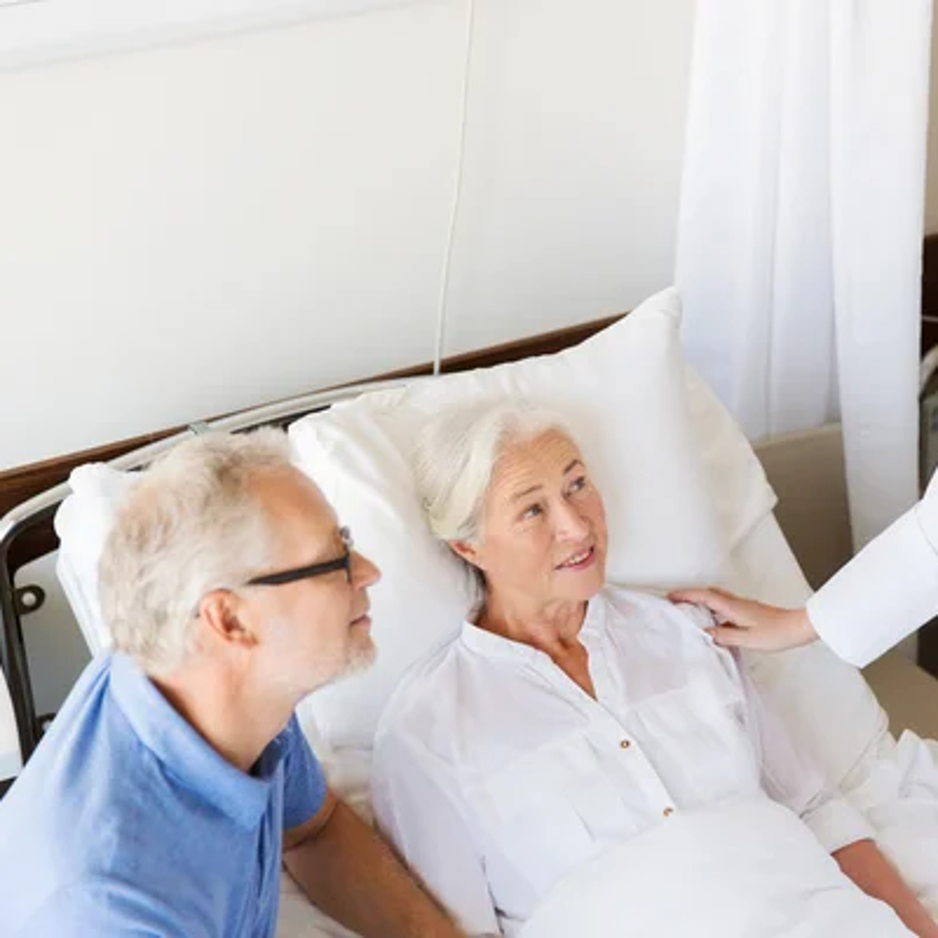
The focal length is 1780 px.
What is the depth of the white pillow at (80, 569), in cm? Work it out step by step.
Edges: (121, 470), (91, 655)
Actual size ≈ 22.6 cm
Size in the image = √((121 − 91)² + (655 − 470)²) = 187 px
Distance = focal length × actual size / size in the image = 1780 × 22.6 / 187 = 215.1 cm
